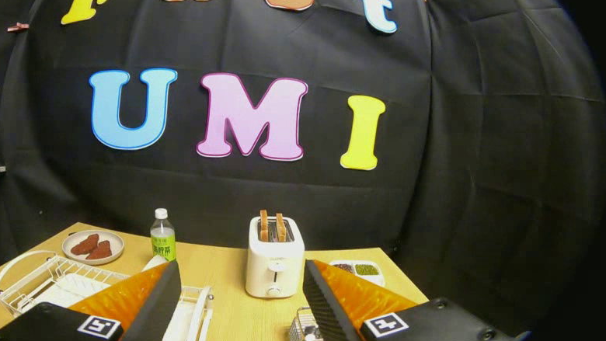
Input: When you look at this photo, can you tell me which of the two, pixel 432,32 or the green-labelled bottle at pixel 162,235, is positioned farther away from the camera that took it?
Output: pixel 432,32
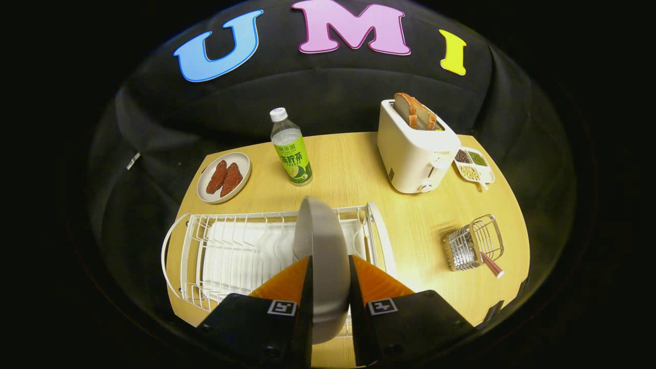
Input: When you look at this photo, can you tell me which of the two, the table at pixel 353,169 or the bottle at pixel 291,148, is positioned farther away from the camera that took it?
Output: table
